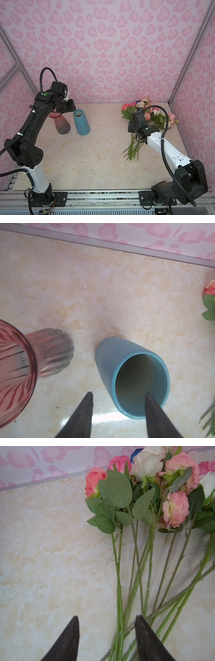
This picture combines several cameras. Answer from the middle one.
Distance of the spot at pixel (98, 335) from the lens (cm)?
The camera is 34.3cm from the spot at pixel (98, 335).

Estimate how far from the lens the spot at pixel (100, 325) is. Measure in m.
It's 0.345m away.

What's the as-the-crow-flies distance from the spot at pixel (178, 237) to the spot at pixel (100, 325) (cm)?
That's roughly 33.9cm.

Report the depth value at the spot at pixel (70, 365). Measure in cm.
It's about 33.1cm away.

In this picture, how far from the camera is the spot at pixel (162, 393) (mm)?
135mm or so.

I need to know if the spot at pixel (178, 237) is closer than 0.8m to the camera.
yes

